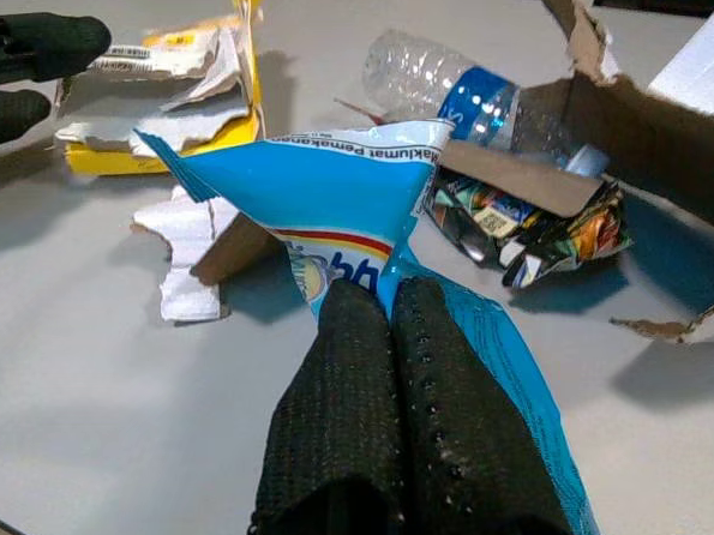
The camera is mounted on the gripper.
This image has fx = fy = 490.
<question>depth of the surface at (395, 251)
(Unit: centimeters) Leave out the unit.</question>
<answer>10.5</answer>
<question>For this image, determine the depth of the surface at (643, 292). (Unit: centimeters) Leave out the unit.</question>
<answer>22.8</answer>
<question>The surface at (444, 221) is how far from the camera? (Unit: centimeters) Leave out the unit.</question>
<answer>24.2</answer>
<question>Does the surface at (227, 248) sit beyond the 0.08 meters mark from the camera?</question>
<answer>yes</answer>
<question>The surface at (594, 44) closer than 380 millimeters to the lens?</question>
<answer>yes</answer>
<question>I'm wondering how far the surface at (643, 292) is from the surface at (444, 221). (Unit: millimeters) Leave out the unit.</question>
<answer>99</answer>
